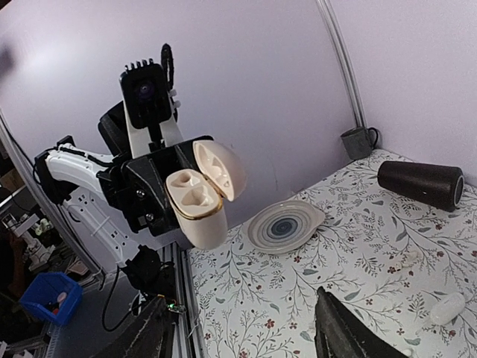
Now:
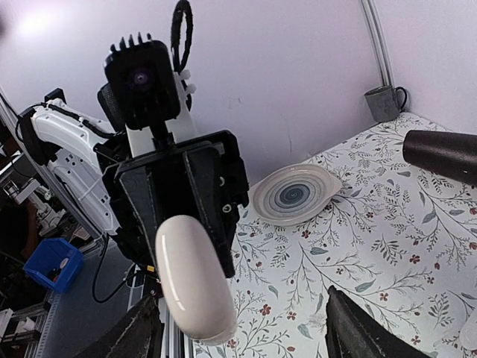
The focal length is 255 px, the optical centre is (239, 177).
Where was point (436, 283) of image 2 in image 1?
[411, 286]
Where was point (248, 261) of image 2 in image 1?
[249, 285]
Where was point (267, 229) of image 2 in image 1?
[262, 258]
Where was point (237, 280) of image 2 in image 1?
[241, 302]
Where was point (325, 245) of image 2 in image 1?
[315, 267]
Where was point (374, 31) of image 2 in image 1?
[348, 80]
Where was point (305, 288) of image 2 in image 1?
[302, 302]
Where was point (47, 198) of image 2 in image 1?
[38, 233]
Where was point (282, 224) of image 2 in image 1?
[275, 253]
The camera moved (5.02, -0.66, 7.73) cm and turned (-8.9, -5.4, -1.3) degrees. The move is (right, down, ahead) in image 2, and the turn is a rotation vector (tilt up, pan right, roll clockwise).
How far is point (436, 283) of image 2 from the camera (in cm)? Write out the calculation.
Same point in image 1: (411, 286)
Lens distortion: too large to triangulate
Depth: about 26.5 cm
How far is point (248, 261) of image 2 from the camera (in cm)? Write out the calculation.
Same point in image 1: (249, 285)
Lens distortion: too large to triangulate
Depth: about 46.9 cm
